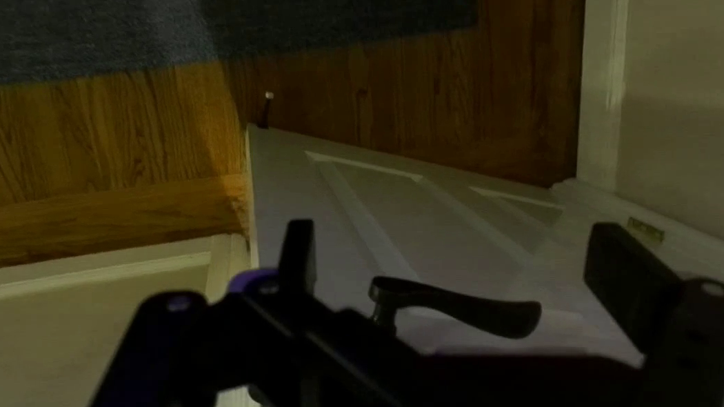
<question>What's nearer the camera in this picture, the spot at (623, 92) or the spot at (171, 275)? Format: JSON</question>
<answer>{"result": "spot at (171, 275)"}</answer>
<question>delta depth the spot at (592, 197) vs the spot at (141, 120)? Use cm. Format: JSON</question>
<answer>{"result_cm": 16.7}</answer>
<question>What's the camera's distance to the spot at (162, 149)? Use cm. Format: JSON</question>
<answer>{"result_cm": 113.2}</answer>
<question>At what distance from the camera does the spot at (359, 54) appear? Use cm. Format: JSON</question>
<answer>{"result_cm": 116.9}</answer>
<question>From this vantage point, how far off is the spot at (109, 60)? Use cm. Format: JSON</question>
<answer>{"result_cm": 105.3}</answer>
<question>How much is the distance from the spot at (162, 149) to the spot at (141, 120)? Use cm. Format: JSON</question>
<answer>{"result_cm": 7.6}</answer>
